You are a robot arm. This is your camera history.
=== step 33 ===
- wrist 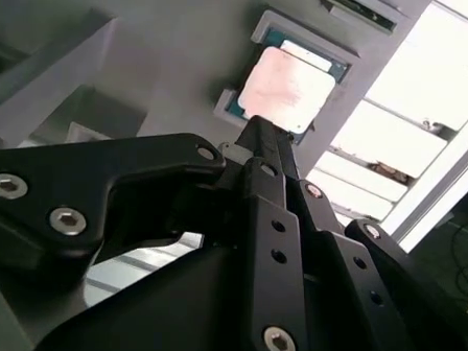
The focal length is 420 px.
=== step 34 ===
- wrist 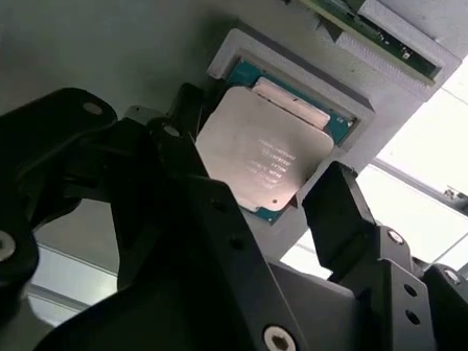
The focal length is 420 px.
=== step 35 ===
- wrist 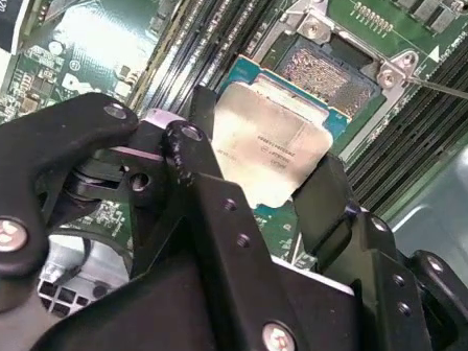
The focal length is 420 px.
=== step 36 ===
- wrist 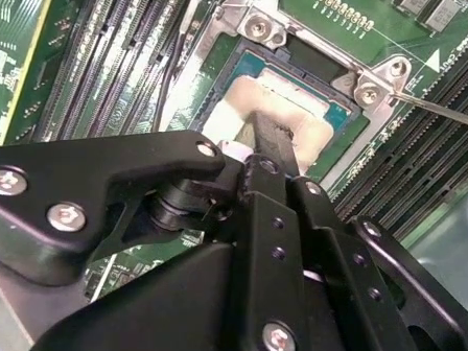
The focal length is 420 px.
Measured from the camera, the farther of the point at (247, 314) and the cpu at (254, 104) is the cpu at (254, 104).
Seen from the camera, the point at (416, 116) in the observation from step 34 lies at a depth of 6.3 inches.
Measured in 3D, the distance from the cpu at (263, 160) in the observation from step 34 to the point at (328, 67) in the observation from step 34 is 1.6 inches.
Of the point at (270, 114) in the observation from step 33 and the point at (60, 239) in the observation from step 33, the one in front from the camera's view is the point at (60, 239) in the observation from step 33.
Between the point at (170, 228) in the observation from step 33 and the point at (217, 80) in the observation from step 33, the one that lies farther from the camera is the point at (217, 80) in the observation from step 33.
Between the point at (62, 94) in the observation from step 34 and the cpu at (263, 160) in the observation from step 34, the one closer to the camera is the point at (62, 94) in the observation from step 34.
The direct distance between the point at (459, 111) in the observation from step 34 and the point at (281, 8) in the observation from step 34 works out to 3.2 inches.
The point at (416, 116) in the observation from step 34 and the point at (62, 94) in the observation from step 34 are 5.0 inches apart.
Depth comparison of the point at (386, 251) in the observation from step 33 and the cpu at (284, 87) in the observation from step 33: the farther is the cpu at (284, 87) in the observation from step 33.
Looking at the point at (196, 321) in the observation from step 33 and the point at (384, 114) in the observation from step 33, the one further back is the point at (384, 114) in the observation from step 33.
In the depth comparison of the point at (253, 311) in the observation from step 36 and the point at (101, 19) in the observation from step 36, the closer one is the point at (253, 311) in the observation from step 36.
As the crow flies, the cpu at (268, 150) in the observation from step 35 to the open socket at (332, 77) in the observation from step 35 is 3.1 inches.
